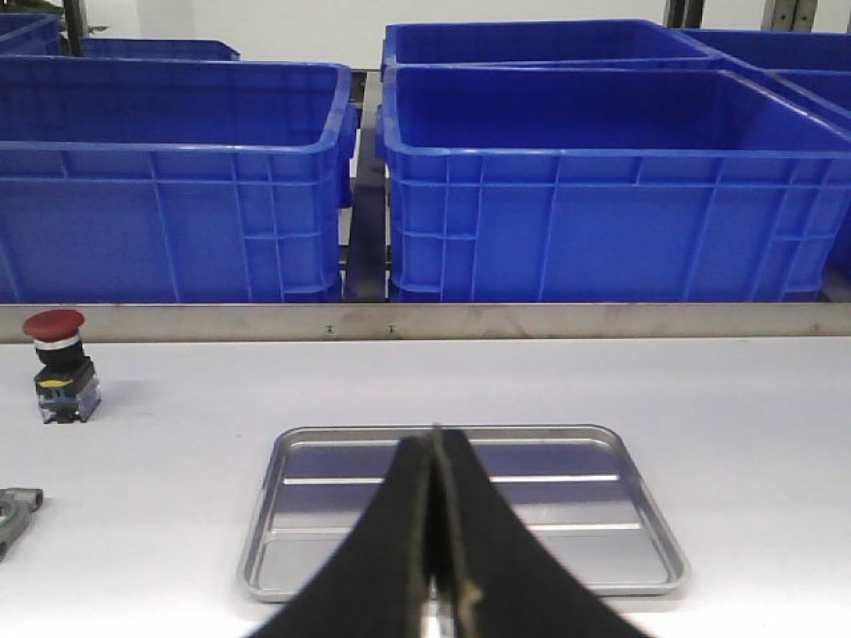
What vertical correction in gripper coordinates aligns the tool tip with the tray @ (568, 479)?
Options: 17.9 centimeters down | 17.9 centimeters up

17.9 centimeters down

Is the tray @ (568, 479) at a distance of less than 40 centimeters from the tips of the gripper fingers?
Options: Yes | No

Yes

